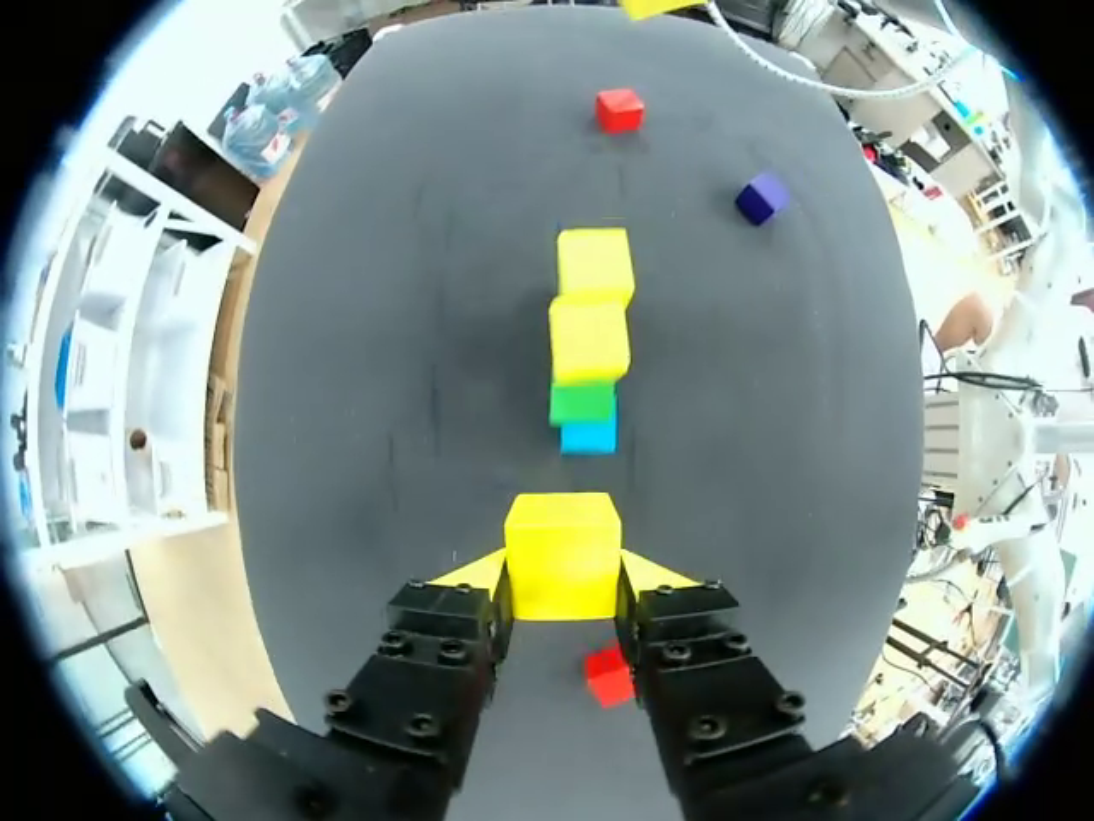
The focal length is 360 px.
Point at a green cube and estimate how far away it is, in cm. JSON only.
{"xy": [575, 402], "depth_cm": 17.2}
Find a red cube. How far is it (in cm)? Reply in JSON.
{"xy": [605, 667], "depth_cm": 20.2}
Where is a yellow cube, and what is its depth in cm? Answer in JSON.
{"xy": [594, 255], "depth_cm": 14.4}
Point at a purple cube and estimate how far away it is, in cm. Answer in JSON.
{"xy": [764, 195], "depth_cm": 20.6}
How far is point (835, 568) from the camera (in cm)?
22.6
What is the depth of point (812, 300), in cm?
23.4
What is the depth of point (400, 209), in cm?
23.7
